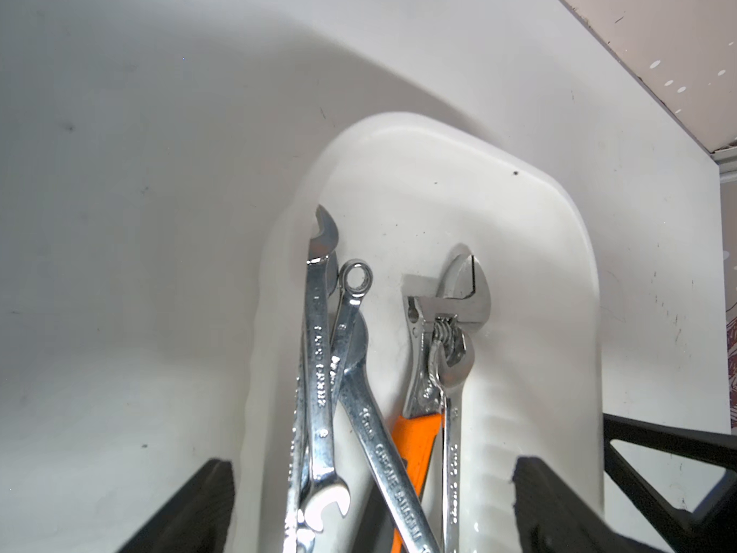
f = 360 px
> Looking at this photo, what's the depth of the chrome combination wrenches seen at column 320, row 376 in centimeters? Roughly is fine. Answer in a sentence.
I'd estimate 16 cm.
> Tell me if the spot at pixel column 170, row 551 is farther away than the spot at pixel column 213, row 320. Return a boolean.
false
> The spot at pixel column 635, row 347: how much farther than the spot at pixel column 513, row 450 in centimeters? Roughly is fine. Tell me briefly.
Approximately 18 cm.
